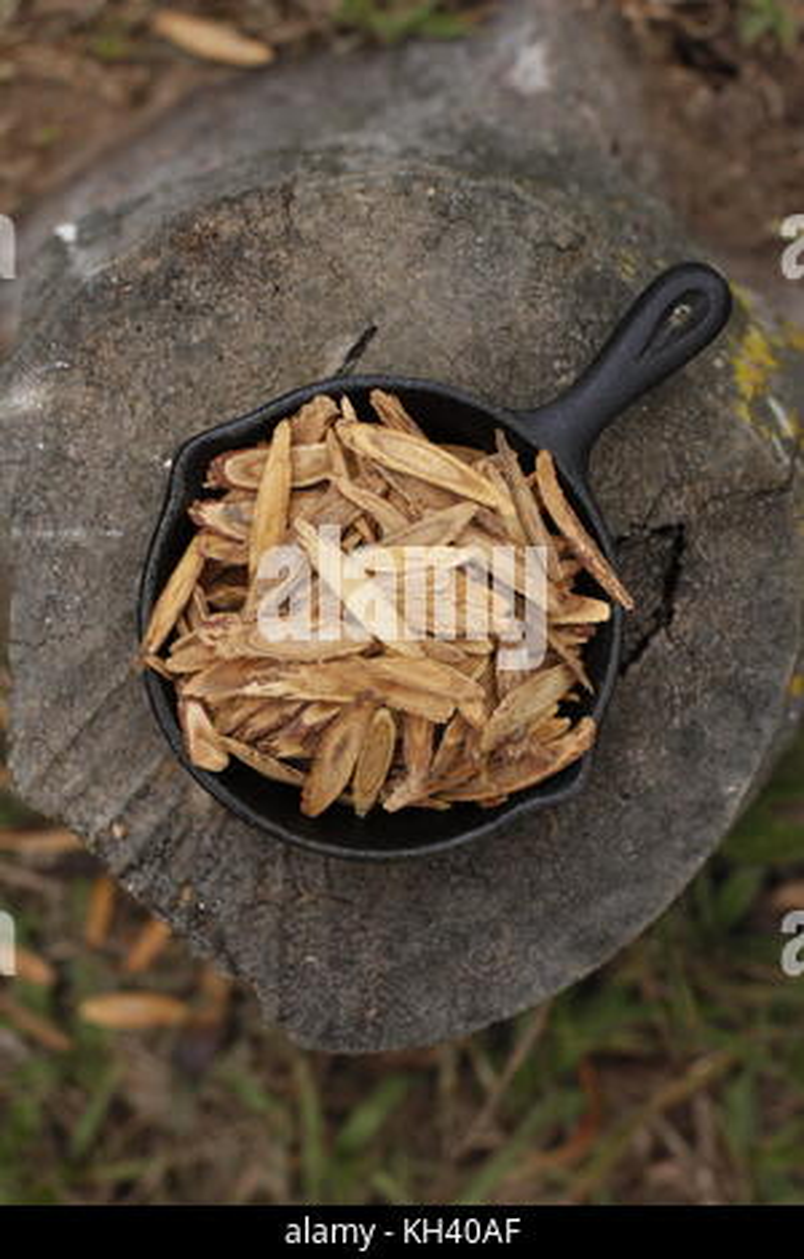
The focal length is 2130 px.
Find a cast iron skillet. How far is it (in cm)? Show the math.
Position in the image: (473, 424)
Opposite edges: (242, 815), (687, 263)
Apparent size = √((687 − 242)² + (815 − 263)²) = 709 px
Real size ≈ 19.8 cm
Depth = focal length × real size / apparent size = 2130 × 19.8 / 709 = 59.5 cm
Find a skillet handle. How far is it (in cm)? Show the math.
Position in the image: (633, 360)
Opposite edges: (548, 446), (722, 277)
Apparent size = √((722 − 548)² + (446 − 277)²) = 243 px
Real size ≈ 6.8 cm
Depth = focal length × real size / apparent size = 2130 × 6.8 / 243 = 59.6 cm
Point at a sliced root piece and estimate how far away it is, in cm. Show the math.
Position in the image: (577, 531)
Opposite edges: (537, 456), (623, 606)
Apparent size = √((623 − 537)² + (606 − 456)²) = 173 px
Real size ≈ 4.8 cm
Depth = focal length × real size / apparent size = 2130 × 4.8 / 173 = 59.1 cm
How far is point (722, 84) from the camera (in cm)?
80.7
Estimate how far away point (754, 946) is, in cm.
82.3
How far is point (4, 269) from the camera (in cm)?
80.9
